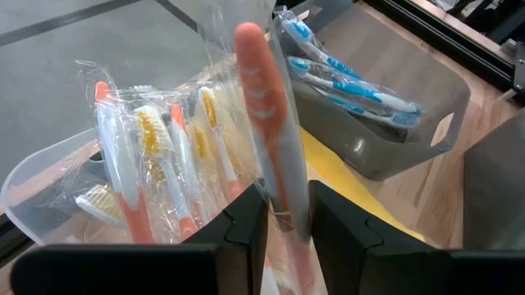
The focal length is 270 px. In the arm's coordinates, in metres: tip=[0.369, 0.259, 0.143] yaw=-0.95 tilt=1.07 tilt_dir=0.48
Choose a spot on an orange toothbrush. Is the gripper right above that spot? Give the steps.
Orange toothbrush: pixel (267, 97)
Where the gripper would land: (288, 196)
Gap right in the picture ≈ -0.020 m
Gap up in the picture ≈ 0.008 m
Picture right, in the arm's axes = (cos(yaw), sin(yaw)) = (cos(-0.95), sin(-0.95)) = (0.582, -0.813)
Picture up, in the arm's axes = (-sin(yaw), cos(yaw)) = (0.813, 0.582)
Move = gap right × picture right + gap up × picture up = -0.020 × (0.582, -0.813) + 0.008 × (0.813, 0.582) = (-0.005, 0.021) m
New position = tip + move = (0.369, 0.259) + (-0.005, 0.021) = (0.364, 0.280) m
Length of the move = √((-0.005)² + 0.021²) = 0.022 m
Lined up (within 0.02 m)? 0.022 ≥ 0.02, so no
